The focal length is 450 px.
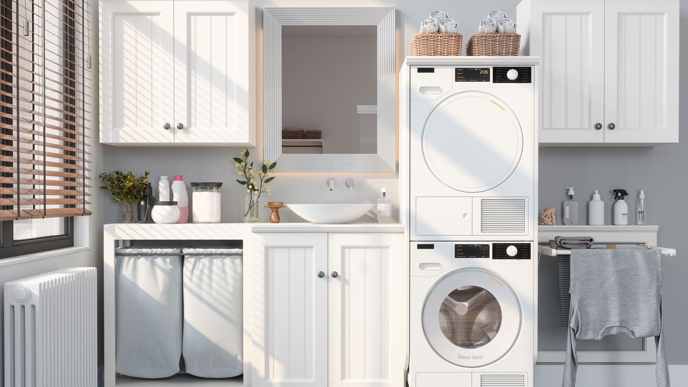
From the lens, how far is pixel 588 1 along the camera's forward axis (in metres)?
2.36

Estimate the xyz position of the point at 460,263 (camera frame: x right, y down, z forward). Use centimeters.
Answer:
(55, 33, 216)

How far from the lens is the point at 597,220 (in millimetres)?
2572

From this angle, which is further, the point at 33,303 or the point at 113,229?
the point at 113,229

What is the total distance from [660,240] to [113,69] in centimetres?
320

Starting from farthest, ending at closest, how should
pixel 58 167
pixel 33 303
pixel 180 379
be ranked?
pixel 180 379
pixel 58 167
pixel 33 303

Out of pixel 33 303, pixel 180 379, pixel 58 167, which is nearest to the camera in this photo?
pixel 33 303

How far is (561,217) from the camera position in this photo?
2621mm

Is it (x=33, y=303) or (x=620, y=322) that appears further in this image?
(x=620, y=322)

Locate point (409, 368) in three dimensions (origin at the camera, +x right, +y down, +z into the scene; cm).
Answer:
(32, 85, 219)

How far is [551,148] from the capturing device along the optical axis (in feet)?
8.66

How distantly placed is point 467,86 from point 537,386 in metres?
1.76

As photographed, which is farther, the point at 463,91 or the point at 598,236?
the point at 598,236

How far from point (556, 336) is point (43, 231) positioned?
2786 mm

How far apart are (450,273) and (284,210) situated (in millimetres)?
1043

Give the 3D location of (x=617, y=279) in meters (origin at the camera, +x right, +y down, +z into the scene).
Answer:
(1.30, 0.41, 2.16)

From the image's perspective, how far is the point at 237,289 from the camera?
92.8 inches

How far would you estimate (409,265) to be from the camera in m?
2.18

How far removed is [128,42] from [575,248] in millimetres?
2508

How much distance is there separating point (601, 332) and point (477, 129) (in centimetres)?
114

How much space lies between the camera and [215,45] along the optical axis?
7.88 feet

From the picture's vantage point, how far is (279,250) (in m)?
2.27

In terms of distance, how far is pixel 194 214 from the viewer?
2.51 m
